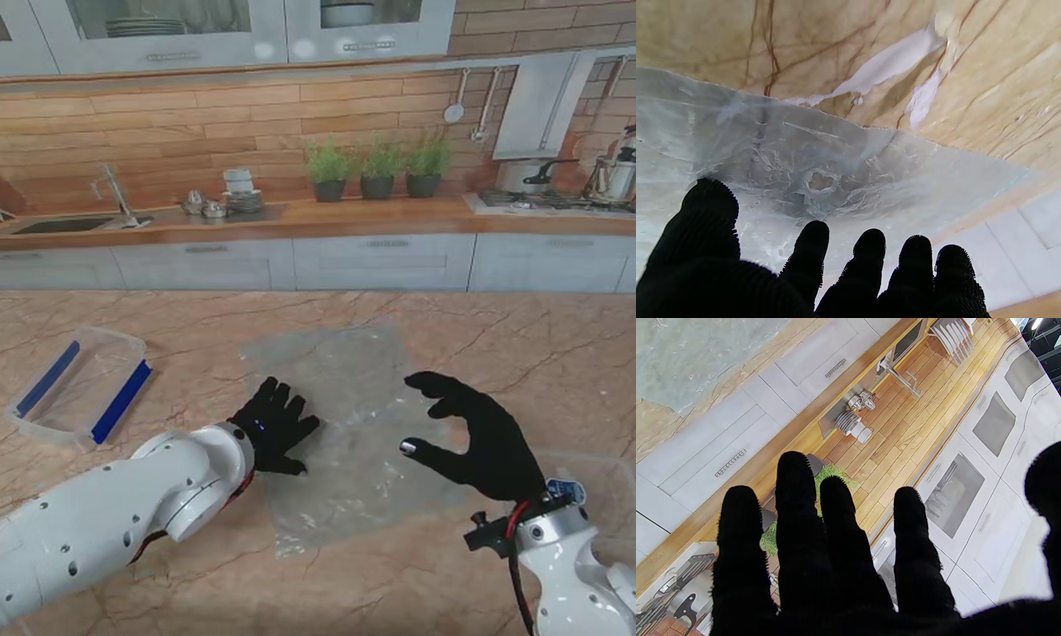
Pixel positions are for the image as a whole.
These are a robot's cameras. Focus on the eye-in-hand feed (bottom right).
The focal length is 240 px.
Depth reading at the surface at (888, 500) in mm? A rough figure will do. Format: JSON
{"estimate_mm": 610}
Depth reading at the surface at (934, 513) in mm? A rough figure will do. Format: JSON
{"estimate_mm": 647}
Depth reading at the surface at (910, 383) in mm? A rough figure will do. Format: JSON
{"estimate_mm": 698}
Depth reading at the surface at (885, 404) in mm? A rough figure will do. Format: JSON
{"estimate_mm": 659}
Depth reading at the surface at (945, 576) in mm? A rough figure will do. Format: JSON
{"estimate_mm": 629}
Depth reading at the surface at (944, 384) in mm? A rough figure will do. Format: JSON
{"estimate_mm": 739}
